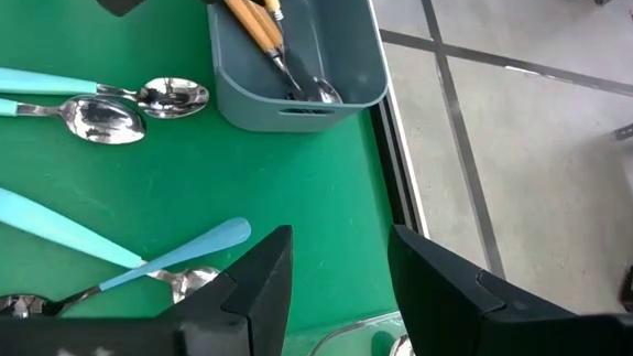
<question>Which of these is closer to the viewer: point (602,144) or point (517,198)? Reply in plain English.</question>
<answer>Point (517,198), by the look of it.</answer>
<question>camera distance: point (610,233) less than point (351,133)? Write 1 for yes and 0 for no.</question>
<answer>0</answer>
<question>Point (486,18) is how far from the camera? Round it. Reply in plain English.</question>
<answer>Roughly 2.1m from the viewpoint.</answer>
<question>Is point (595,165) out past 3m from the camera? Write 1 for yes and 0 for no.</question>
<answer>0</answer>
